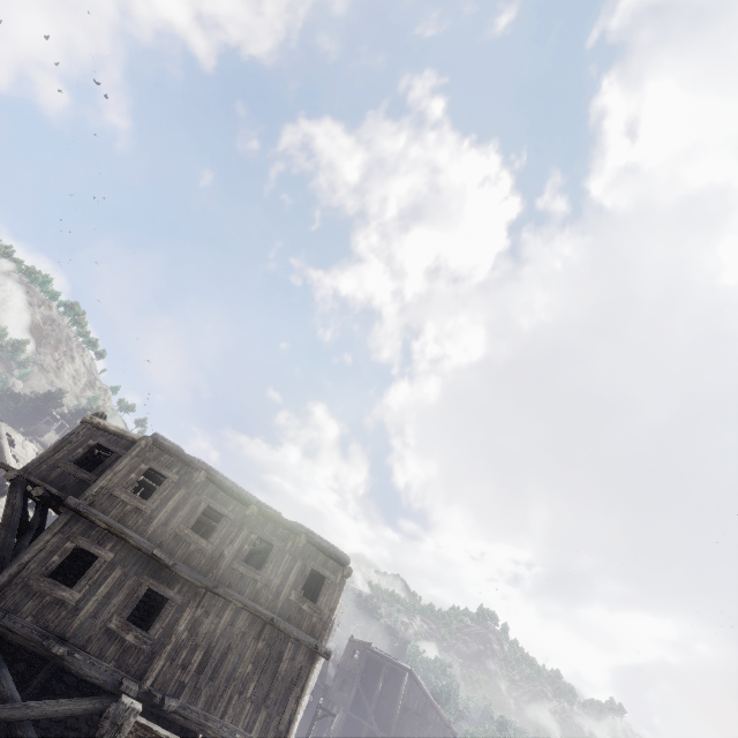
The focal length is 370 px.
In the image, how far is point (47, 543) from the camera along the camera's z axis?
1036 centimetres

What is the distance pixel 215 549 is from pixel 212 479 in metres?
2.33

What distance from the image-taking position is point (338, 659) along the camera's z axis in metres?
53.5

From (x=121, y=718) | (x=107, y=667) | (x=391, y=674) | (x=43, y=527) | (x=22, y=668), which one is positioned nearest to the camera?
(x=121, y=718)

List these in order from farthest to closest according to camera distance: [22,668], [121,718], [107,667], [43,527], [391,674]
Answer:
[391,674] > [43,527] > [22,668] > [107,667] > [121,718]

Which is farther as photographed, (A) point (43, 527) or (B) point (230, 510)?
(A) point (43, 527)

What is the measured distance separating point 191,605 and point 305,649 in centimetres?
410

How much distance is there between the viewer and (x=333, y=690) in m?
37.7

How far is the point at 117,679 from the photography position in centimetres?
988

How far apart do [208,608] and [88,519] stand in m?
4.53

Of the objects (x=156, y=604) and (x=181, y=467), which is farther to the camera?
(x=156, y=604)

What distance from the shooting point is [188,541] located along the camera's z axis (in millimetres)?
12094

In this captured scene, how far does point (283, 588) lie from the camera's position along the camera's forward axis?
12.9 metres

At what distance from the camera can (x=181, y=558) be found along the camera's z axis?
1188 centimetres

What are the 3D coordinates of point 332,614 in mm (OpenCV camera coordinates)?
(-1319, 8897, 13398)

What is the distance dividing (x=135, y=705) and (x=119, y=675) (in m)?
7.75

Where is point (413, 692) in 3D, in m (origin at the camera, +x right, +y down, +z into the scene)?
(4.64, 33.80, 38.56)

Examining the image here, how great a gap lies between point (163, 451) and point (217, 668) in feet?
22.7

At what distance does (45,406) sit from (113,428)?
84.9 meters

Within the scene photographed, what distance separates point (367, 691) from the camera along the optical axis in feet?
128

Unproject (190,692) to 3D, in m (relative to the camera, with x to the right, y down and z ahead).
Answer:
(-5.10, 9.25, 10.55)

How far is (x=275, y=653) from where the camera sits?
39.1 ft

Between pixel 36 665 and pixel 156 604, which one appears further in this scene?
pixel 156 604
